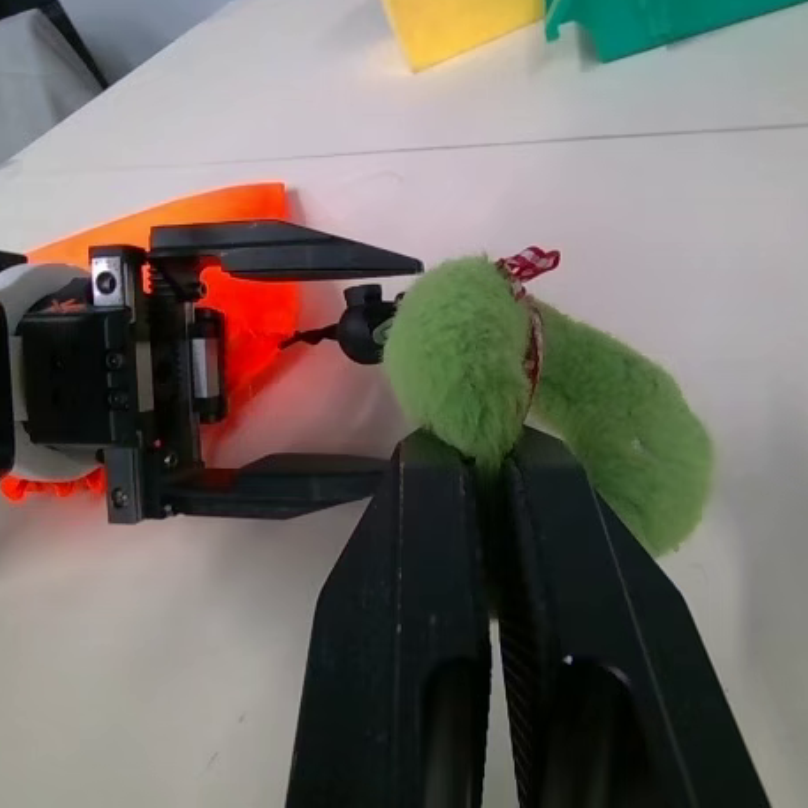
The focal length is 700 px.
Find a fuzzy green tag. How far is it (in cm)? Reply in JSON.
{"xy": [552, 395], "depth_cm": 10.9}
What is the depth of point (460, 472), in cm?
7.7
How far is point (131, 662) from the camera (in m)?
0.20
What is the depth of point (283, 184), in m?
0.40
